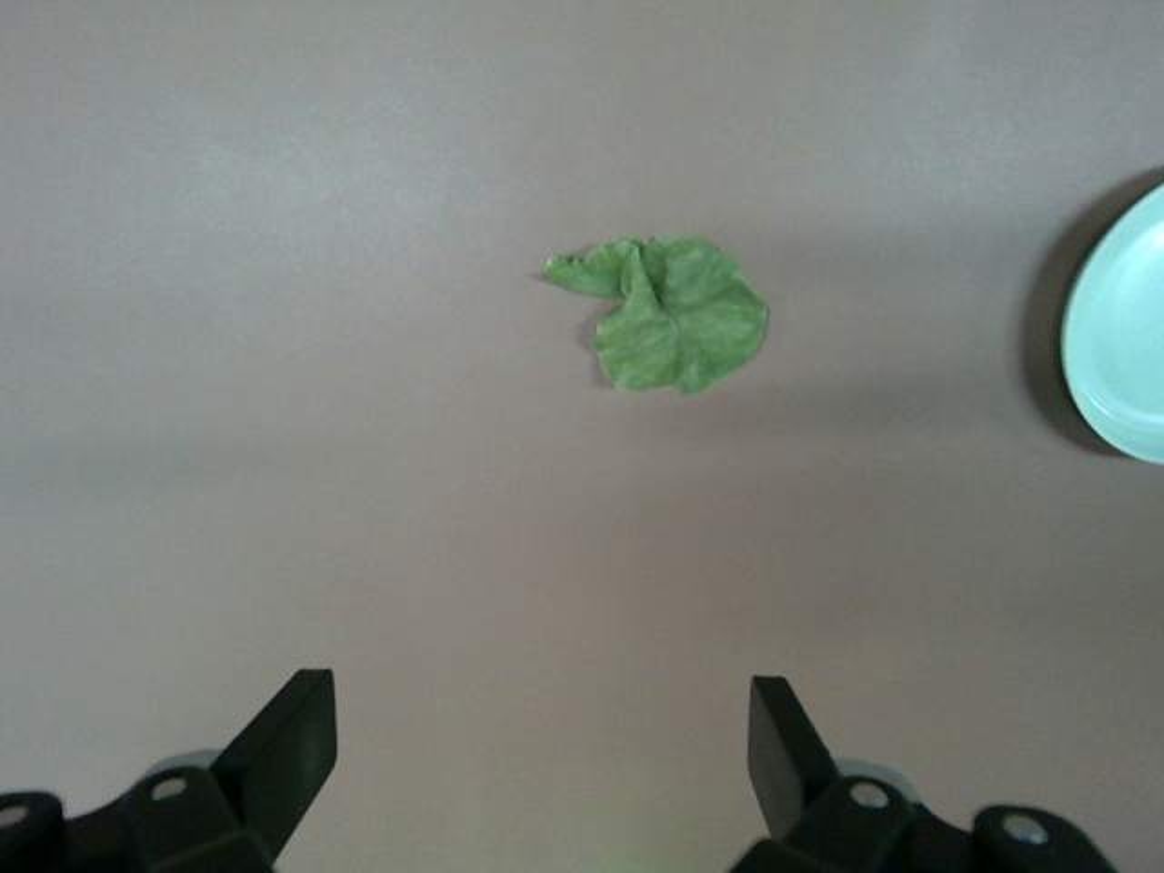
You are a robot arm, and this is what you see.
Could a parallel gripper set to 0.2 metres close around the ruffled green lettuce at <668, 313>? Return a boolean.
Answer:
true
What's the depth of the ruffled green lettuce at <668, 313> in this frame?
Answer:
0.464 metres
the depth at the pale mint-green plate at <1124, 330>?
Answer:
0.468 metres
